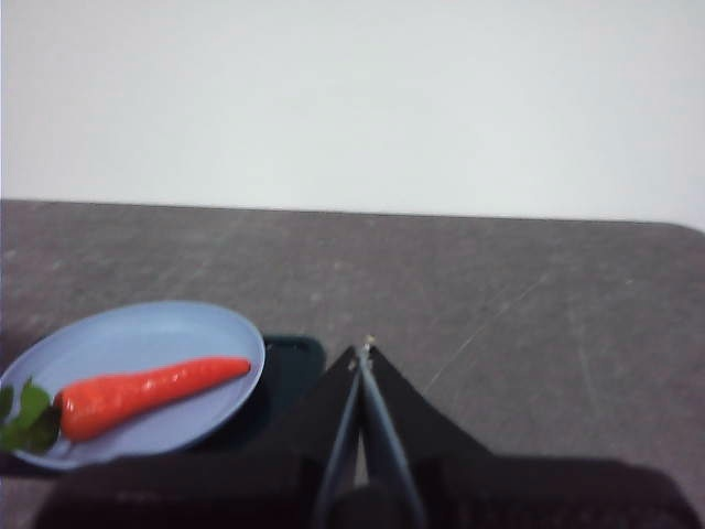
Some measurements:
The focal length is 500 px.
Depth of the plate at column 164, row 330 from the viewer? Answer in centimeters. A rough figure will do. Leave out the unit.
47

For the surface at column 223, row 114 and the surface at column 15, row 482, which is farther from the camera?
surface at column 223, row 114

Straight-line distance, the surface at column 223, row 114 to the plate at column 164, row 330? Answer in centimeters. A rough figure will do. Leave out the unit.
40

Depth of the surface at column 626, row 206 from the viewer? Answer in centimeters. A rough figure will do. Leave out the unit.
77

